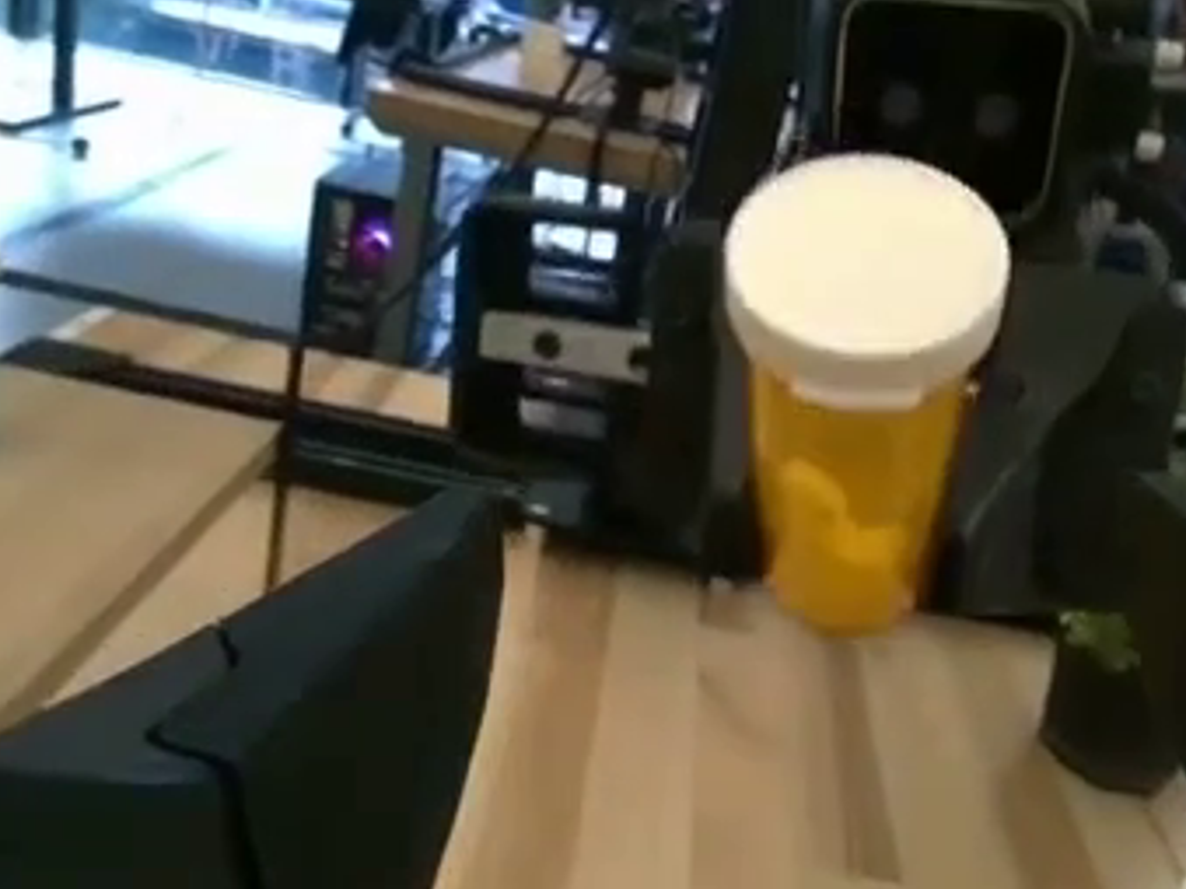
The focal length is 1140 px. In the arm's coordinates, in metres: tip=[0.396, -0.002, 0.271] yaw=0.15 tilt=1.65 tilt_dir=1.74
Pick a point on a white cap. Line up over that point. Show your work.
White cap: at (869, 250)
Spot straight below the gripper: (809, 530)
Gap right in the picture ≈ 0.000 m
Gap up in the picture ≈ 0.005 m
Picture right, in the arm's axes = (cos(yaw), sin(yaw)) = (cos(0.15), sin(0.15)) = (0.989, 0.149)
Picture up, in the arm's axes = (-sin(yaw), cos(yaw)) = (-0.149, 0.989)
Move = gap right × picture right + gap up × picture up = 0.000 × (0.989, 0.149) + 0.005 × (-0.149, 0.989) = (-0.001, 0.005) m
Target = tip + move = (0.396, -0.002) + (-0.001, 0.005) = (0.395, 0.003) m
Length of the move = √((-0.001)² + 0.005²) = 0.005 m
Lined up to begin with (within 0.02 m)? 0.005 < 0.02, so yes
